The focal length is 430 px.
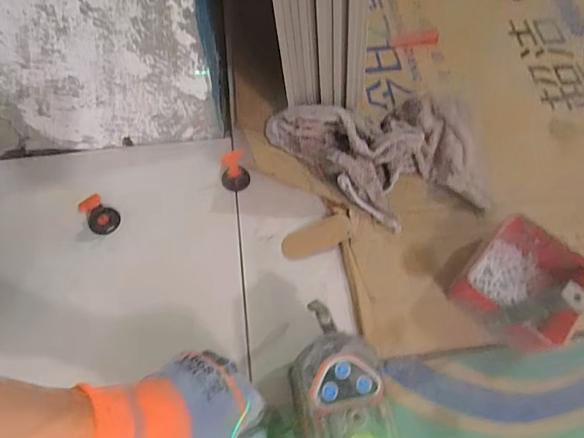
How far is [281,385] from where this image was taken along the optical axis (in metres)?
0.40

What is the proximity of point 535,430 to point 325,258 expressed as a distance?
9.68 inches

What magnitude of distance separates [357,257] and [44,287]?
328 millimetres

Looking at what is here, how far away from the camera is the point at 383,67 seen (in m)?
0.58

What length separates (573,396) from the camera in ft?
1.31

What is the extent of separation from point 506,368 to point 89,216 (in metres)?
0.45

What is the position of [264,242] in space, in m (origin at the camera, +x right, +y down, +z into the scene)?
(-0.030, 0.026, 0.476)

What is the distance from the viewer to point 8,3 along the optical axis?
0.35 meters

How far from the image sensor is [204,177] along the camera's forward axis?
1.659 ft

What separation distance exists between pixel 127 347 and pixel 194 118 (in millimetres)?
260

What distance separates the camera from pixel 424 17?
1.982 ft

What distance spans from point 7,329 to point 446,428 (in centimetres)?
42.6

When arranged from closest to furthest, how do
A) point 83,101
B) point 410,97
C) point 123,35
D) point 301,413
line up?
point 301,413 → point 123,35 → point 83,101 → point 410,97

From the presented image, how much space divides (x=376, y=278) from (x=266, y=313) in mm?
119

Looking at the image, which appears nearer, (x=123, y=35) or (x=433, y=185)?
(x=123, y=35)

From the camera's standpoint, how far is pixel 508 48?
23.29 inches

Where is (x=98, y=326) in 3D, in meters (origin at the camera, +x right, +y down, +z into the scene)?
(-0.196, 0.109, 0.437)

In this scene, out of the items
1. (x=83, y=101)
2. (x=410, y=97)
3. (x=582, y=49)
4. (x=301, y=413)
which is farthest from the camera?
(x=582, y=49)

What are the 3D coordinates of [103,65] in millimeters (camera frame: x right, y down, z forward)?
(-182, -148, 417)

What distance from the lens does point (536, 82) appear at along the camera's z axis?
567 millimetres

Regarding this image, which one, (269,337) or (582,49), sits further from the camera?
(582,49)

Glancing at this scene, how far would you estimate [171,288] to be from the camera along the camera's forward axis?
0.45 m

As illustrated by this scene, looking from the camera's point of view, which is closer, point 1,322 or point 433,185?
point 1,322
